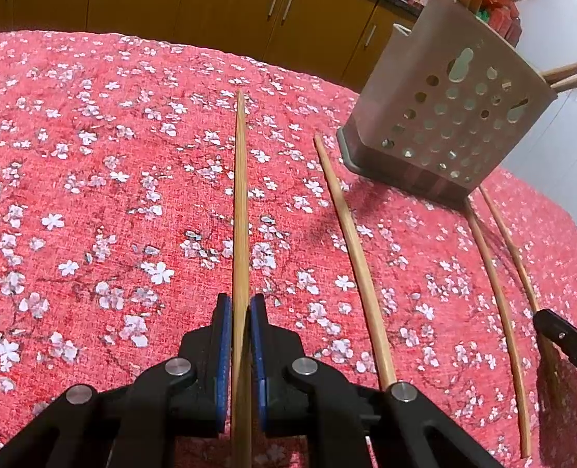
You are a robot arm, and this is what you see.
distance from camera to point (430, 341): 0.160 metres
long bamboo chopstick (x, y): (241, 209)
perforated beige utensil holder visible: Y
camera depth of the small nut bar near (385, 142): Not in view
